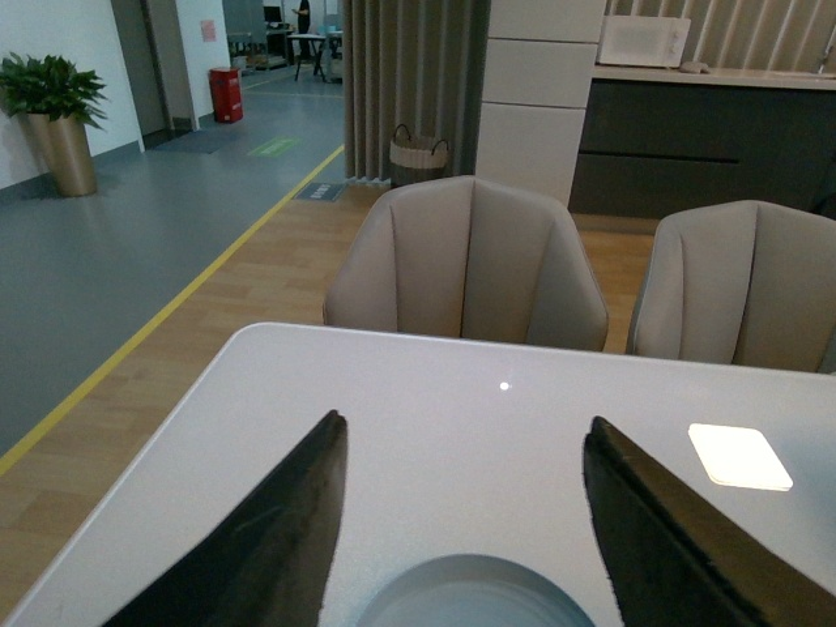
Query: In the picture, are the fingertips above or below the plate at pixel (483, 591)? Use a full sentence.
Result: In the picture, the fingertips are above the plate at pixel (483, 591).
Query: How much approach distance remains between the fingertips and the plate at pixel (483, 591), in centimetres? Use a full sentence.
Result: Depth-wise, along the approach, the plate at pixel (483, 591) lies in front of the fingers by 18.1 centimetres.
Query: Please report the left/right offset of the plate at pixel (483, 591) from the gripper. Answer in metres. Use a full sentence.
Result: Lining my fingers up with the plate at pixel (483, 591) takes a sideways move of 0.047 metres to the right.
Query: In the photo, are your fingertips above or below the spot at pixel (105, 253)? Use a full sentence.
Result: The fingertips appear below the spot at pixel (105, 253) in the photo.
